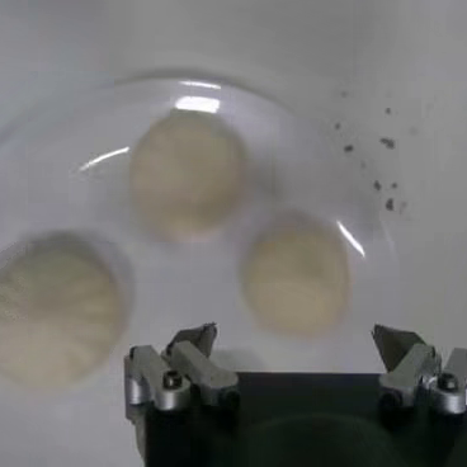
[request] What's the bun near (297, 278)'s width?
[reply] 8.7 centimetres
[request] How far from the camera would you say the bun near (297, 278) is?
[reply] 32.5 centimetres
